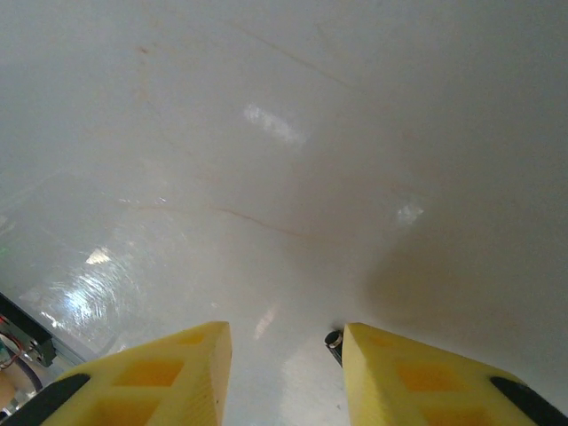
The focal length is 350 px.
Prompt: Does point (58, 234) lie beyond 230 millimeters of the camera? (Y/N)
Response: N.

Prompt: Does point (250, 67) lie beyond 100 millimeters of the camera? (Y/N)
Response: N.

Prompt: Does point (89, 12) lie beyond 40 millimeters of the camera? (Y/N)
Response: Y.

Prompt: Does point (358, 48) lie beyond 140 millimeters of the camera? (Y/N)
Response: N.

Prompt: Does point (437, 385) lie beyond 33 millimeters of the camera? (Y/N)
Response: Y.

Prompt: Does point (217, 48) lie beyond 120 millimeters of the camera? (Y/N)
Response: N.

